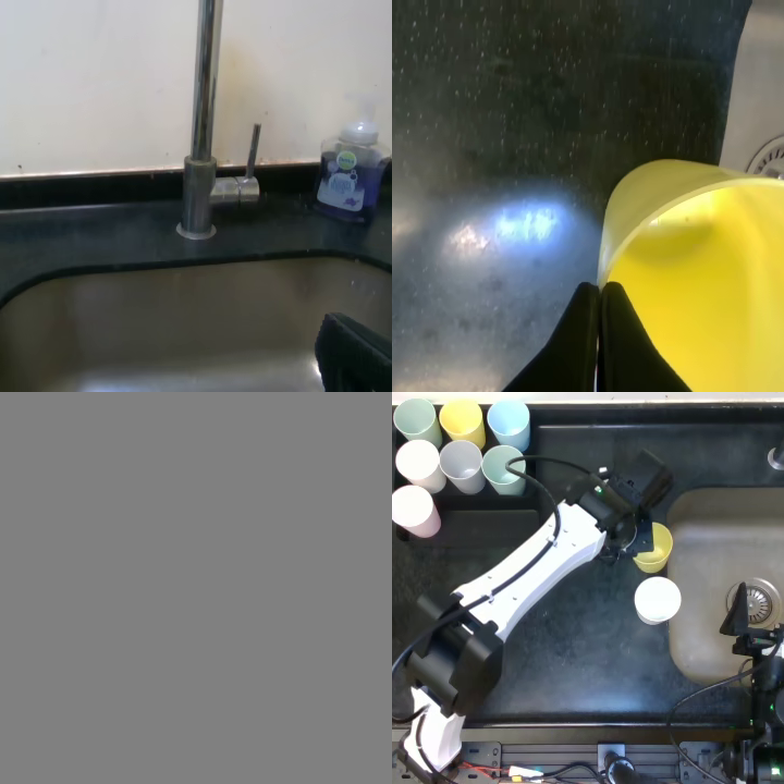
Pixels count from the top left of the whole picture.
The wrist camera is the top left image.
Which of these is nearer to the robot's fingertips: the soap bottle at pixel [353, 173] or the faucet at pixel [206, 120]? The faucet
